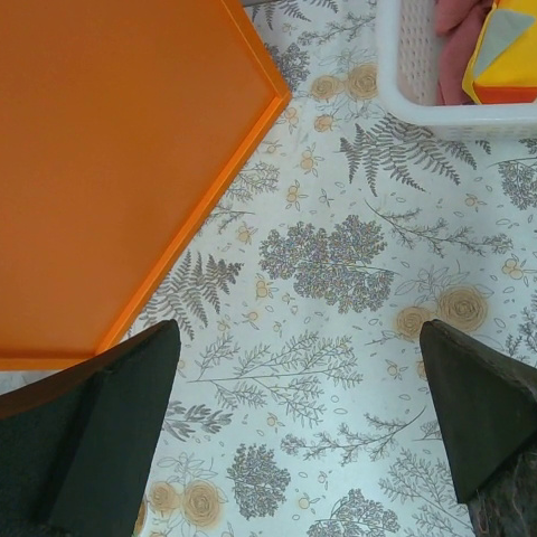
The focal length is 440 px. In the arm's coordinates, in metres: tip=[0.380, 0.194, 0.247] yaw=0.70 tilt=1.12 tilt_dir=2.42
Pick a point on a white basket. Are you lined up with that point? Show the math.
White basket: pixel (408, 45)
Going straight down, the gripper lands at: (389, 355)
Gap right in the picture ≈ 0.037 m
Gap up in the picture ≈ 0.227 m
Picture right, in the arm's axes = (cos(yaw), sin(yaw)) = (cos(0.70), sin(0.70)) = (0.765, 0.644)
Picture up, in the arm's axes = (-sin(yaw), cos(yaw)) = (-0.644, 0.765)
Move = gap right · picture right + gap up · picture up = 0.037 · (0.765, 0.644) + 0.227 · (-0.644, 0.765) = (-0.118, 0.197) m
Target = tip + move = (0.380, 0.194) + (-0.118, 0.197) = (0.262, 0.391) m
Distance to move = √((-0.118)² + 0.197²) = 0.230 m
Lined up (within 0.02 m)? 0.230 ≥ 0.02, so no
